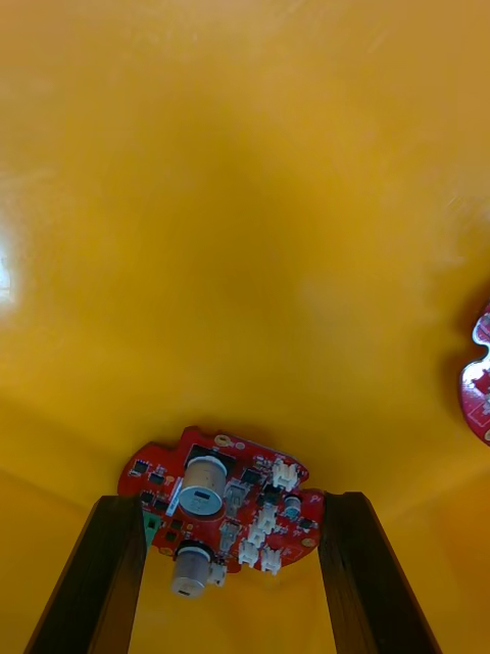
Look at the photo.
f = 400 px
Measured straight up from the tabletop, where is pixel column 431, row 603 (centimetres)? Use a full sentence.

Pixel column 431, row 603 is 3.4 centimetres above the tabletop.

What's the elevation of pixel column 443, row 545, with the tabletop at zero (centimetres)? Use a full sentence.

Relative to the tabletop, the height of pixel column 443, row 545 is 1.8 centimetres.

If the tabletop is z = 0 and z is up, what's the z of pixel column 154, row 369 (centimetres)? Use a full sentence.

Measured up from the tabletop, pixel column 154, row 369 is at 0.0 centimetres.

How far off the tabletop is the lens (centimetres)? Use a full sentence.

The camera is 11.1 centimetres above the tabletop.

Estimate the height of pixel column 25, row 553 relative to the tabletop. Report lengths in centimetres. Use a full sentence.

Pixel column 25, row 553 is 2.2 centimetres above the tabletop.

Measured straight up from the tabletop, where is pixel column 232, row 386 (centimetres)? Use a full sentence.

Relative to the tabletop, the height of pixel column 232, row 386 is 0.0 centimetres.

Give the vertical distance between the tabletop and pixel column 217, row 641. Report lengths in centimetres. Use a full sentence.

Pixel column 217, row 641 is 3.0 centimetres above the tabletop.

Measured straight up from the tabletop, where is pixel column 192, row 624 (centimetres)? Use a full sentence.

Relative to the tabletop, the height of pixel column 192, row 624 is 2.7 centimetres.

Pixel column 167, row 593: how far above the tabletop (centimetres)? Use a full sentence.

Measured up from the tabletop, pixel column 167, row 593 is at 1.9 centimetres.

